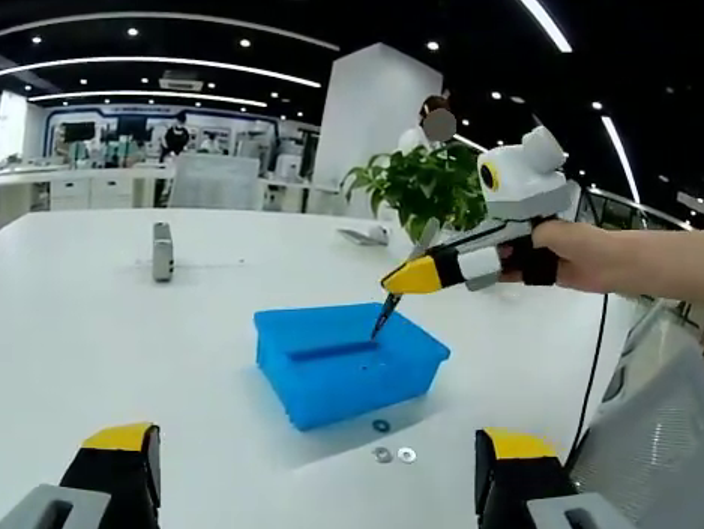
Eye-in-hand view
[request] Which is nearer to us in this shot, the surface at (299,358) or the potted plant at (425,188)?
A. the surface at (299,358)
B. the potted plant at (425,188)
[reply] A
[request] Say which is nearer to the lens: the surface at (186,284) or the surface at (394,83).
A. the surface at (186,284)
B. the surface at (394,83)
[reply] A
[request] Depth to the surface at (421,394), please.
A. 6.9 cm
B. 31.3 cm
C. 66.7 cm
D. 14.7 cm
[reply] B
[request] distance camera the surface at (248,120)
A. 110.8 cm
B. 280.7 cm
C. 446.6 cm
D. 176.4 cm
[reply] C
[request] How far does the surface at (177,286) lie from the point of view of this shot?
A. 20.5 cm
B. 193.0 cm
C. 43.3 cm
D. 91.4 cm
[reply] C
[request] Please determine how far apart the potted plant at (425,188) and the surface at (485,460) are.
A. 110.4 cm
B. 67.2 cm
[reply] B
